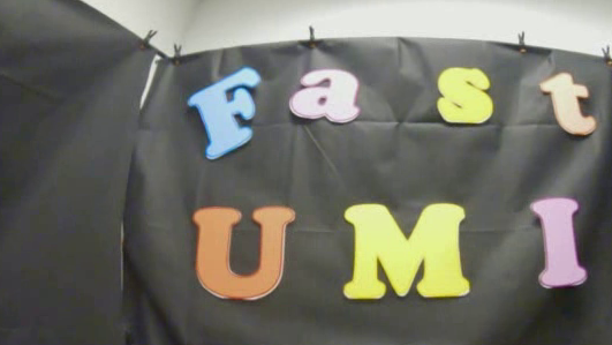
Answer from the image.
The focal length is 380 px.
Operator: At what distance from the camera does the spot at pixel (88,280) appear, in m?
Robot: 0.932 meters from the camera.
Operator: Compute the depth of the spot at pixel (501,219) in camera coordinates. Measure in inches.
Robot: Approximately 38.3 inches.
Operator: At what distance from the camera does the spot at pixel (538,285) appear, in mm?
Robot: That's 839 millimeters.
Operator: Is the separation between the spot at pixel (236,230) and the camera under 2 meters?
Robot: yes
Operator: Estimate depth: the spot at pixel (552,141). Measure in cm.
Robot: The spot at pixel (552,141) sits about 104.1 centimeters away.
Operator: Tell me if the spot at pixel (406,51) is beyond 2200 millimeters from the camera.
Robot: no
